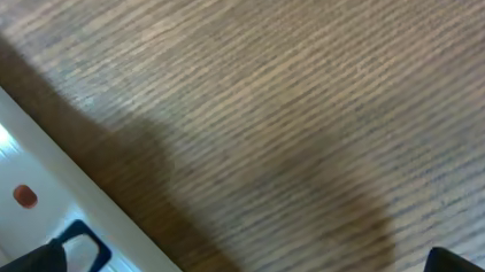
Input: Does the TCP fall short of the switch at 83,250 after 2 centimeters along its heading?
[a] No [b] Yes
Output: [a]
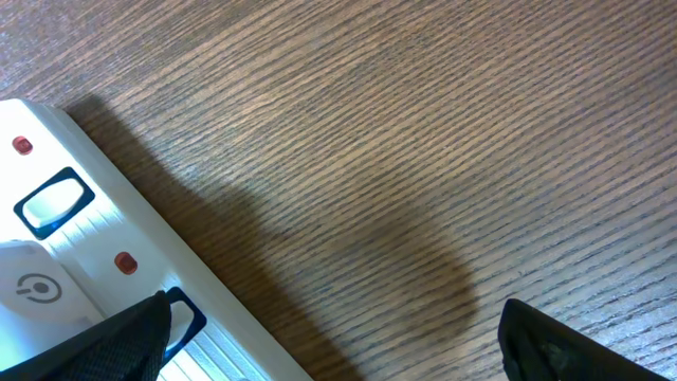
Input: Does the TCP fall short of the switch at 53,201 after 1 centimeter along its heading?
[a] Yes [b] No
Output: [a]
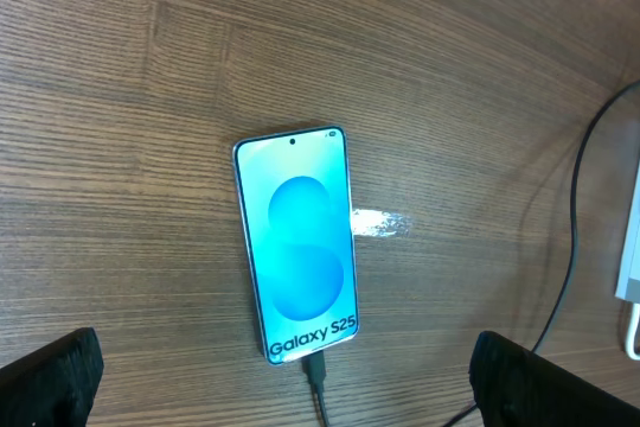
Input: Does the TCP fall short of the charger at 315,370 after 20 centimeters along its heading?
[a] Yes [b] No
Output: [b]
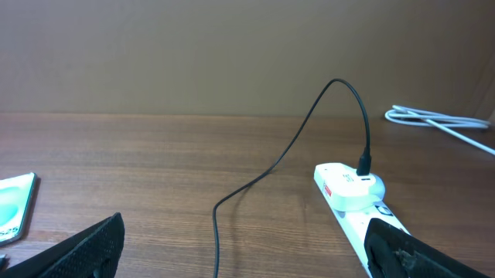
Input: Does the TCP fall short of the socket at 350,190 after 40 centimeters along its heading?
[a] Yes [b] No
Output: [b]
